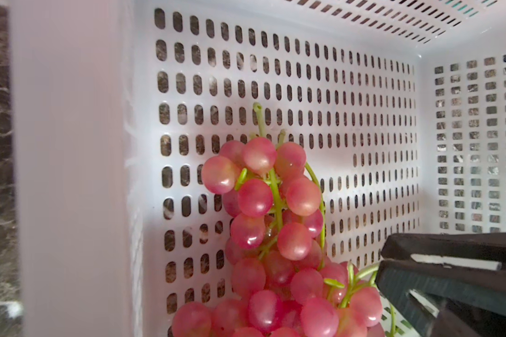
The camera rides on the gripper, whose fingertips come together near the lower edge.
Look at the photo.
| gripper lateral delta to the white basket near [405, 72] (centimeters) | 12.7 to the right |
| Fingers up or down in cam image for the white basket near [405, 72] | up |
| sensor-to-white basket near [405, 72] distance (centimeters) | 30.6 |
